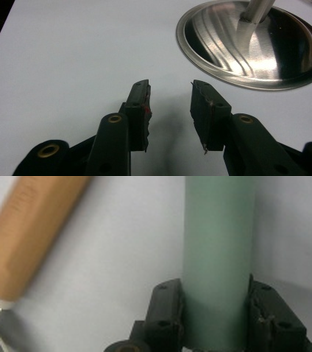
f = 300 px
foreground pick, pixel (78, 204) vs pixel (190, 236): pixel (190, 236)
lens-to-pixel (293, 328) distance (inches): 2.7
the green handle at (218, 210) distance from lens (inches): 3.3
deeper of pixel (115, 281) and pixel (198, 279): pixel (115, 281)
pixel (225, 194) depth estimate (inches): 3.2
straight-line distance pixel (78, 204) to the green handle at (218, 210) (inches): 2.6
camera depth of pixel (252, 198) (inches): 3.3
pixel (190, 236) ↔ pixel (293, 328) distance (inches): 1.5
